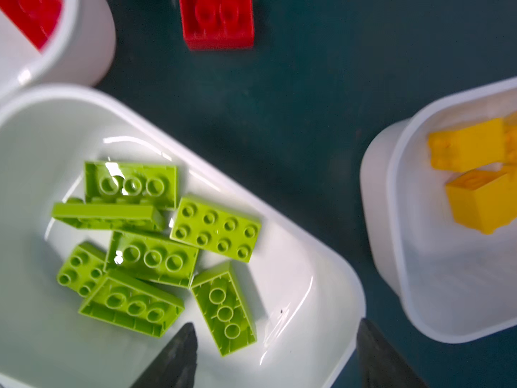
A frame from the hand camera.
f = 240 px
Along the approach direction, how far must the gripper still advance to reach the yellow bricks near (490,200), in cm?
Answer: Approximately 11.2 centimetres.
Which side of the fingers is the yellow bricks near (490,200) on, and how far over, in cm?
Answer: 18.3 centimetres right.
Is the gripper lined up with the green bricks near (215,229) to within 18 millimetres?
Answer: No.
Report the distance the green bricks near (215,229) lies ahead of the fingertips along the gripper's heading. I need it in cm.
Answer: Approximately 9.2 centimetres.
